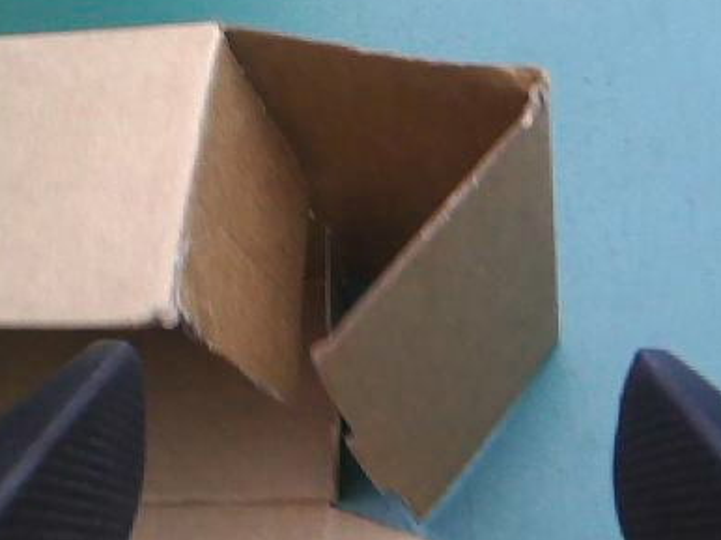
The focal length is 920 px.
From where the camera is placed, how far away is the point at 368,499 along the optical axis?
1.334ft

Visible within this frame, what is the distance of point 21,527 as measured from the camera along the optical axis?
8.8cm

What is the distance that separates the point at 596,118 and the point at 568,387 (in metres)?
0.133

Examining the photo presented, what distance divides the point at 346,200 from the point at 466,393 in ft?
0.306

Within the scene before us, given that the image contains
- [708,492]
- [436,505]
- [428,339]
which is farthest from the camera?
[436,505]

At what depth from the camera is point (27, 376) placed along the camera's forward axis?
45.3cm

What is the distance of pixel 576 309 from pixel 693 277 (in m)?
0.053

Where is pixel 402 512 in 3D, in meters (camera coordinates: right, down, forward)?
(0.018, 0.101, 0.402)

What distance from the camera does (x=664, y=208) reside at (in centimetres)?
42.4

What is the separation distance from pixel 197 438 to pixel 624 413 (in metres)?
0.332

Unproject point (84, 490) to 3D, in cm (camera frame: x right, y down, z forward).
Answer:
(-3.0, 2.3, 10.4)

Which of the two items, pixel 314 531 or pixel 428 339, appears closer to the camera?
pixel 428 339

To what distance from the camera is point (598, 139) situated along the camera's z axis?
441 mm

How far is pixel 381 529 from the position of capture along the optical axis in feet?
1.315

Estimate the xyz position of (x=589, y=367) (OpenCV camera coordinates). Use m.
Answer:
(0.099, 0.042, 0.407)

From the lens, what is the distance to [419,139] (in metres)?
0.311

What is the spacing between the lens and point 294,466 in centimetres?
41.6

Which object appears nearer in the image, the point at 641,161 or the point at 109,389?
the point at 109,389

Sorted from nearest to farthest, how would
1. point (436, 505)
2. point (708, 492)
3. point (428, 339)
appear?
point (708, 492), point (428, 339), point (436, 505)

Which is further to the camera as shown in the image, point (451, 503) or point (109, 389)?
point (451, 503)

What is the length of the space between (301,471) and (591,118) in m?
0.214

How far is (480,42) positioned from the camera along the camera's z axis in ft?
1.549
